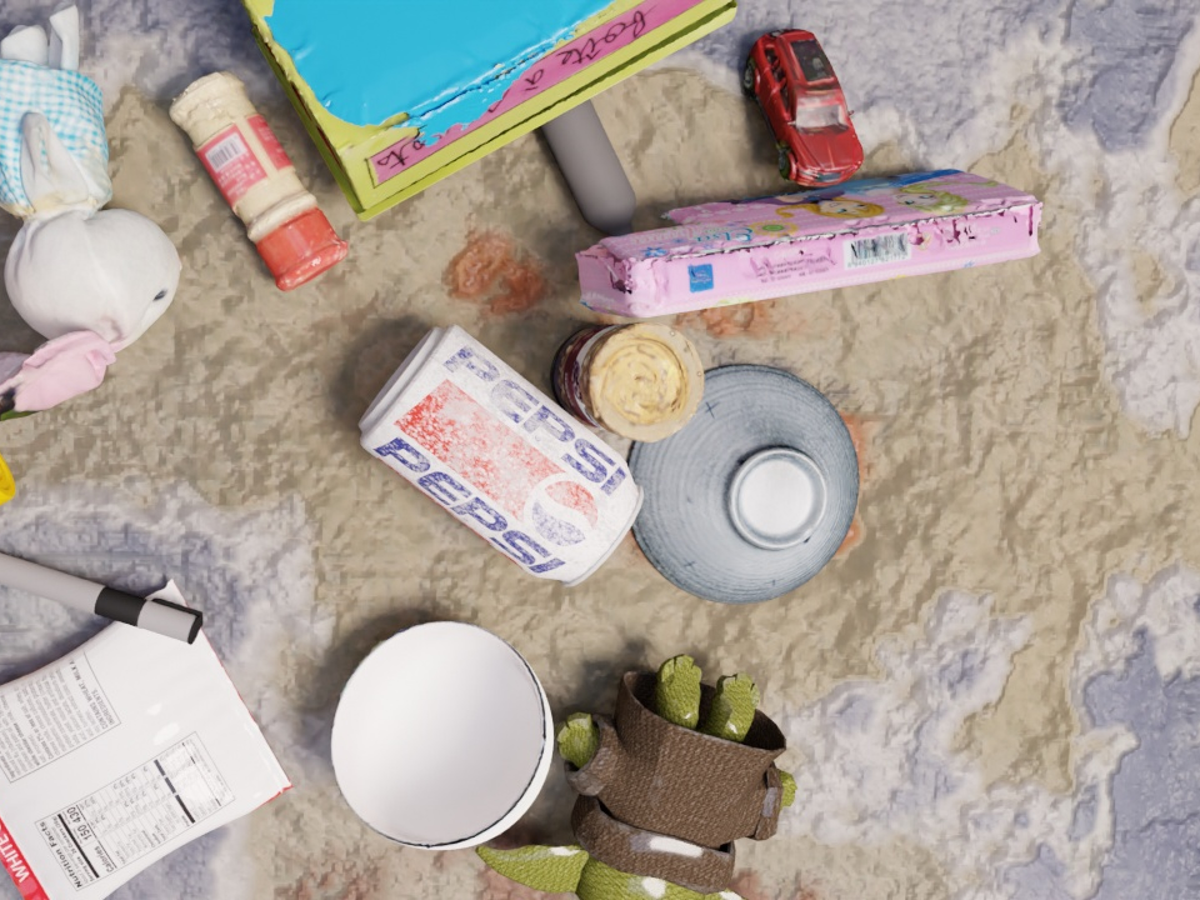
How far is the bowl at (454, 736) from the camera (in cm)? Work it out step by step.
Opposite edges: (442, 621), (442, 851)
Actual span ≈ 12.0 cm
Span in pixels = 851 - 621 = 230 px
Focal length ≈ 1150 px
Depth = focal length · actual span / span in pixels = 1150 · 12.0 / 230 = 60.0 cm
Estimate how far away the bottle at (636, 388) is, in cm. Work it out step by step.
Opposite edges: (550, 381), (704, 381)
Actual span ≈ 7.8 cm
Span in pixels = 704 - 550 = 154 px
Depth = focal length · actual span / span in pixels = 1150 · 7.8 / 154 = 58.2 cm
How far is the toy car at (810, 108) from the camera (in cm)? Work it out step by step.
Opposite edges: (768, 32), (834, 184)
Actual span ≈ 8.7 cm
Span in pixels = √((834 - 768)² + (184 - 32)²) = 166 px
Depth = focal length · actual span / span in pixels = 1150 · 8.7 / 166 = 60.3 cm
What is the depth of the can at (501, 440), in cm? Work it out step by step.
Opposite edges: (393, 373), (616, 548)
Actual span ≈ 14.6 cm
Span in pixels = √((616 - 393)² + (548 - 373)²) = 283 px
Depth = focal length · actual span / span in pixels = 1150 · 14.6 / 283 = 59.3 cm
